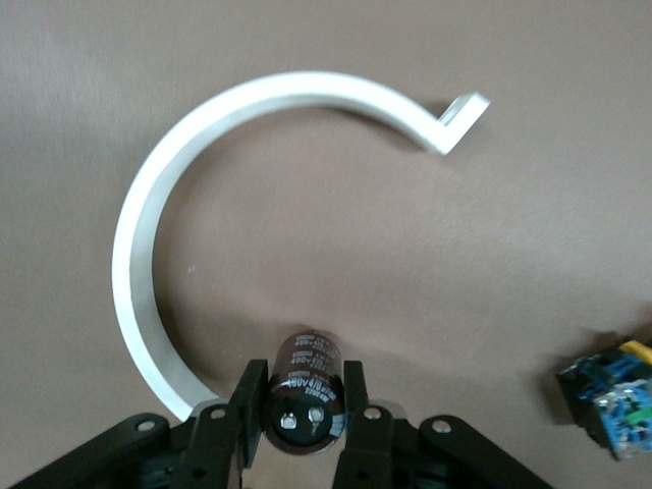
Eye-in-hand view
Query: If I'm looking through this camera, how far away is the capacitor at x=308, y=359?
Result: 15.3 cm
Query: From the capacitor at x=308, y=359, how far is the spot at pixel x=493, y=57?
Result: 15.3 cm
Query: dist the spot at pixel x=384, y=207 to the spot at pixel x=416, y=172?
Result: 2.1 cm
